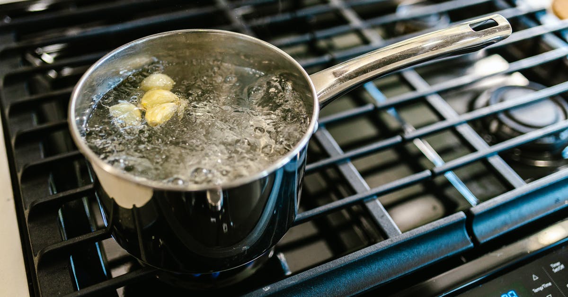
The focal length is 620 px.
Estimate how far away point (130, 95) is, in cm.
49.8
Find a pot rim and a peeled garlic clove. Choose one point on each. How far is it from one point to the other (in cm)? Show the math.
Pot rim: at (187, 187), depth: about 37.0 cm
Peeled garlic clove: at (157, 98), depth: about 48.0 cm
Offset across the image: about 7.4 cm
Depth offset = 48.0 - 37.0 = 11.0 cm
Total distance = sqrt(offset across the image^2 + depth offset^2) = sqrt(7.4^2 + 11.0^2) = 13.3 cm
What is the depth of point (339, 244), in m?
0.511
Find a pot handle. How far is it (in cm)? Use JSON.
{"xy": [408, 55], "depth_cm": 47.7}
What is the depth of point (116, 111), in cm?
46.9
